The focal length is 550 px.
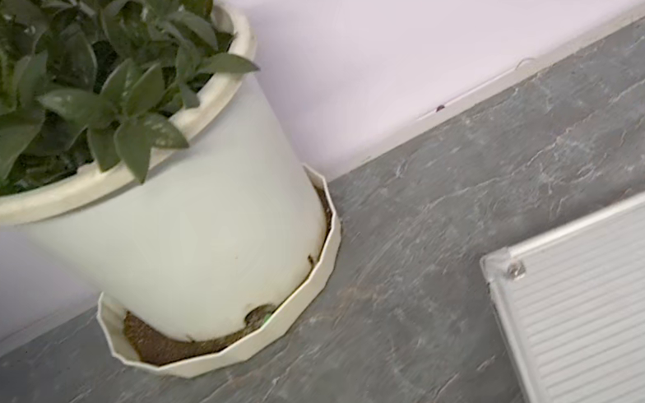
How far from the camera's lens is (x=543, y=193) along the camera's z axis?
1.155 ft

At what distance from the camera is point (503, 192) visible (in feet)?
1.212

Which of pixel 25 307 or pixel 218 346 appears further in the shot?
pixel 25 307

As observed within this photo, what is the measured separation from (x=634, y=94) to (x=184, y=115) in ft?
0.995

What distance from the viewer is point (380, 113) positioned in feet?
1.590

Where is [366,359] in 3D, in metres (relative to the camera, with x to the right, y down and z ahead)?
(0.028, 0.088, 0.334)

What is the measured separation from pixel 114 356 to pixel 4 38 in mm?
206

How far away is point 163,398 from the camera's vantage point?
38.5cm

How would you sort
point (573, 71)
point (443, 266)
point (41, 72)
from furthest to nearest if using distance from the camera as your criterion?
point (573, 71)
point (443, 266)
point (41, 72)

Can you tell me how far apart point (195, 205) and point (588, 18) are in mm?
355

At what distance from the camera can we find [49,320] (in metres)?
0.484

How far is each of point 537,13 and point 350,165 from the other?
228mm

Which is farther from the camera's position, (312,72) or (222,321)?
(312,72)

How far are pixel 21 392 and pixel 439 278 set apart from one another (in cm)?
28.7

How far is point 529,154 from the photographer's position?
1.252 feet

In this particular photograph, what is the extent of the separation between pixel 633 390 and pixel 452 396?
97 mm

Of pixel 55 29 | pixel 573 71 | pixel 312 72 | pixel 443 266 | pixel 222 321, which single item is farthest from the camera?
pixel 312 72

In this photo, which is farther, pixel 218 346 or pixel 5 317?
pixel 5 317

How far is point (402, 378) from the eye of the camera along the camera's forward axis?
0.314 metres

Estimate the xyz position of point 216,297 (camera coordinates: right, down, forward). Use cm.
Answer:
(-5.6, 5.4, 36.3)

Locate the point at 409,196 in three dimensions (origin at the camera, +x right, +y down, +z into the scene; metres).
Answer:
(0.065, -0.003, 0.407)

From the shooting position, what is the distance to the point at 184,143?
28.1 cm

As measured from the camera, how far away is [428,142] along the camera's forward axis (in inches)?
17.23
